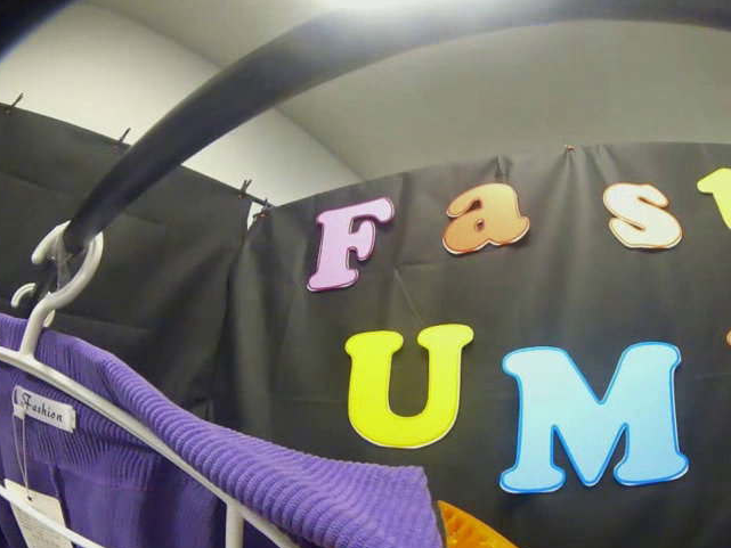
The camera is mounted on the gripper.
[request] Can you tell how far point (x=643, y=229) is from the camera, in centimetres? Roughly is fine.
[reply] Roughly 62 centimetres.
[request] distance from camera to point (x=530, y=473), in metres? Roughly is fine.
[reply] It's roughly 0.47 metres from the lens.
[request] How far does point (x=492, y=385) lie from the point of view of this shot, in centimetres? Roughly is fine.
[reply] The camera is 61 centimetres from point (x=492, y=385).
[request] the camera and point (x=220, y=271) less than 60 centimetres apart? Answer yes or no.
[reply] no
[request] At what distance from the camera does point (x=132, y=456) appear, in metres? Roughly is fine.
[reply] Close to 0.14 metres.
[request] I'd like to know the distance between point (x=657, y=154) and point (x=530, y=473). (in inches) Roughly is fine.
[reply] approx 38 inches
